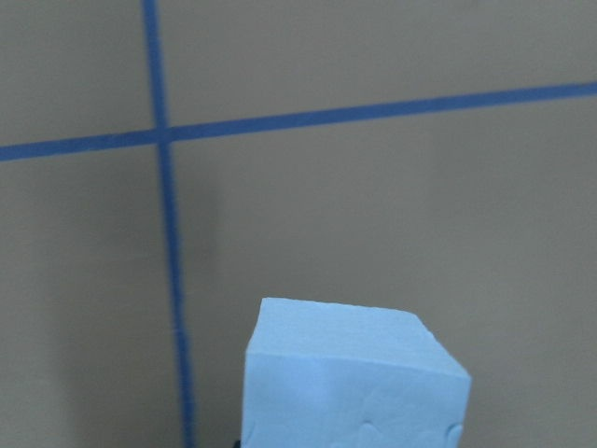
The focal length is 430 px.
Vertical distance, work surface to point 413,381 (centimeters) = 19.9
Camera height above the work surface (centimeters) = 31.7
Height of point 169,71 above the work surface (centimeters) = 0.0
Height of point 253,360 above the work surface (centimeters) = 20.0
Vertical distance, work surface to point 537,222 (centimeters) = 0.0
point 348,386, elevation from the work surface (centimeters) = 20.0
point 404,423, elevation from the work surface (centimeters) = 20.0
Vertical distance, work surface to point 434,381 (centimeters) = 19.7
